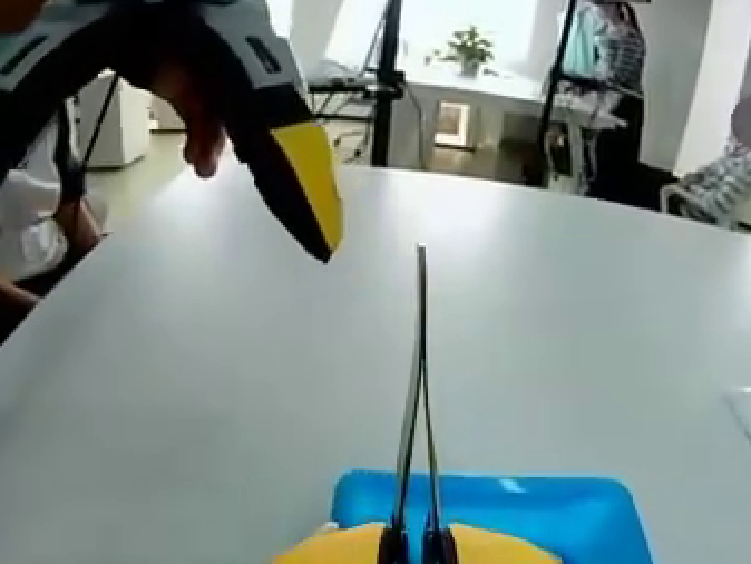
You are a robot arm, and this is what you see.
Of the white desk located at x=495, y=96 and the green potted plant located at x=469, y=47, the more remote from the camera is the green potted plant.
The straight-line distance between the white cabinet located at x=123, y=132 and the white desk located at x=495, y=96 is 244.8 cm.
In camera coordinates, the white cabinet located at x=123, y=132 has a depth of 255.3 cm.
